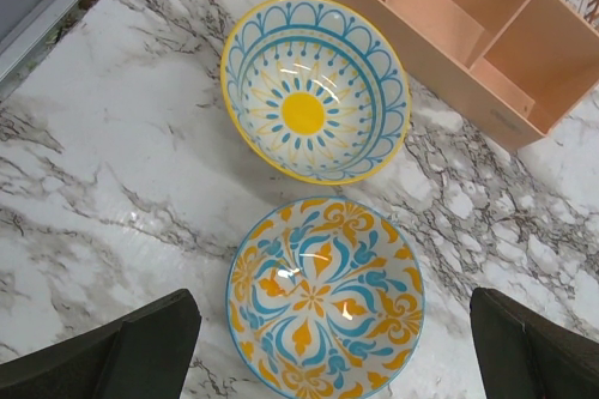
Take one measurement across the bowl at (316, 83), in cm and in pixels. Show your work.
Physical size ≈ 12.2 cm
Edges: (243, 17), (387, 161)
Size in pixels = √((387 - 243)² + (161 - 17)²) = 204 px
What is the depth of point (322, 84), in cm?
33.8
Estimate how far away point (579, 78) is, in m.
0.370
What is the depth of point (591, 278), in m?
0.422
